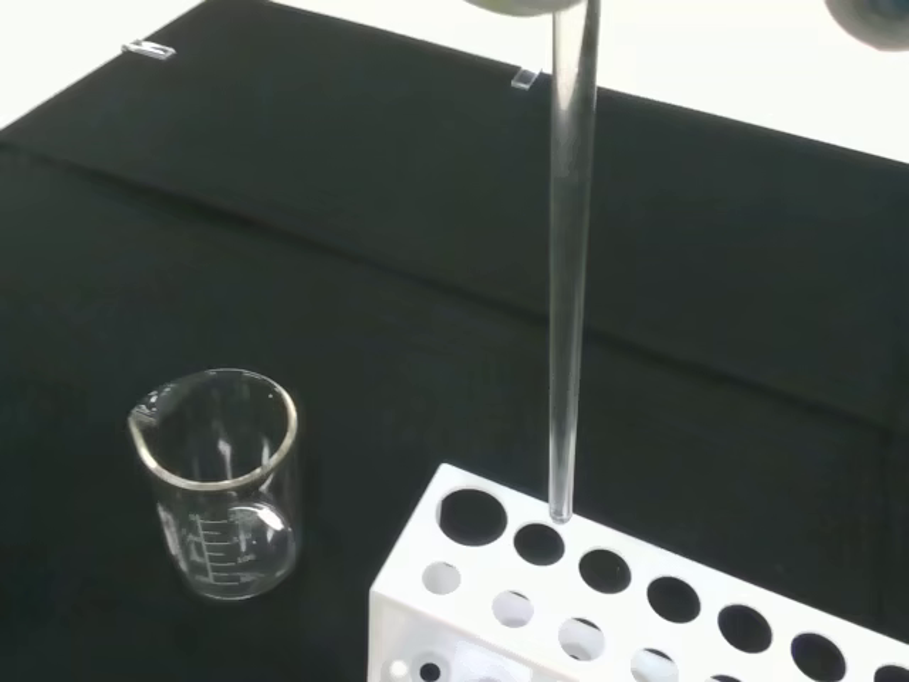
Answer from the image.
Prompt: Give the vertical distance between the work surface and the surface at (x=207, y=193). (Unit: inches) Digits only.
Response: 0.0

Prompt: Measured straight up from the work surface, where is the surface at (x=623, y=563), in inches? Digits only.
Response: 3.4

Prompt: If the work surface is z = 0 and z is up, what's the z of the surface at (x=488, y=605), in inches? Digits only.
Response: 3.5

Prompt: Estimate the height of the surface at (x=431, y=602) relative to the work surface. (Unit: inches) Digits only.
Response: 3.5

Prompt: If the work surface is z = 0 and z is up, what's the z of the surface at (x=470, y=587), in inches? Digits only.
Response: 3.5

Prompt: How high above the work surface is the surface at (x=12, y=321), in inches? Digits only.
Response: 0.0

